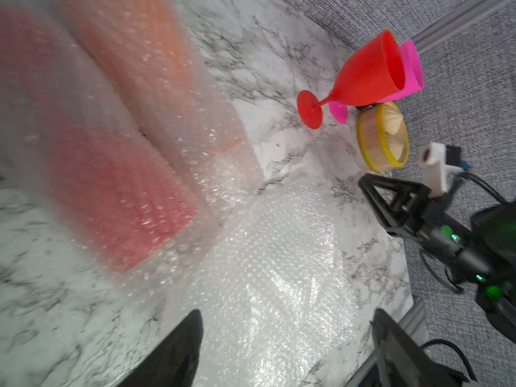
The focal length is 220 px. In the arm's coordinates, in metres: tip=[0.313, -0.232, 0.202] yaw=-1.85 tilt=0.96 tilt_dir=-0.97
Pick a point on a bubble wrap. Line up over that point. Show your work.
Bubble wrap: pixel (270, 292)
Going straight down, the gripper lands at: (164, 276)
Gap right in the picture ≈ 0.137 m
Gap up in the picture ≈ -0.029 m
Picture right, in the arm's axes = (cos(yaw), sin(yaw)) = (cos(-1.85), sin(-1.85)) = (-0.276, -0.961)
Picture up, in the arm's axes = (-sin(yaw), cos(yaw)) = (0.961, -0.276)
Move = gap right × picture right + gap up × picture up = 0.137 × (-0.276, -0.961) + (-0.029) × (0.961, -0.276) = (-0.066, -0.124) m
New position = tip + move = (0.313, -0.232) + (-0.066, -0.124) = (0.247, -0.356) m
Distance to move = √((-0.066)² + (-0.124)²) = 0.140 m
Already lined up (within 0.02 m)? 0.140 ≥ 0.02, so no
